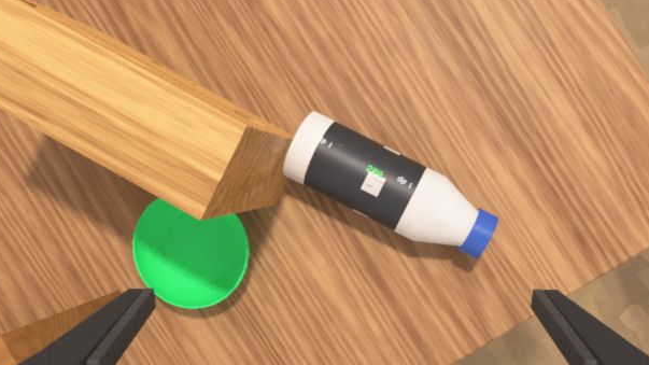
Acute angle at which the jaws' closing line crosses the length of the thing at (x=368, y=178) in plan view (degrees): 26°
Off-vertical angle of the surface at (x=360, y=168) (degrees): 80°
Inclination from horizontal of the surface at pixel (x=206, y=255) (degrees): 0°
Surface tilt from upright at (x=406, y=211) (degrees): 73°
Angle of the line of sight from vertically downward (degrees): 10°
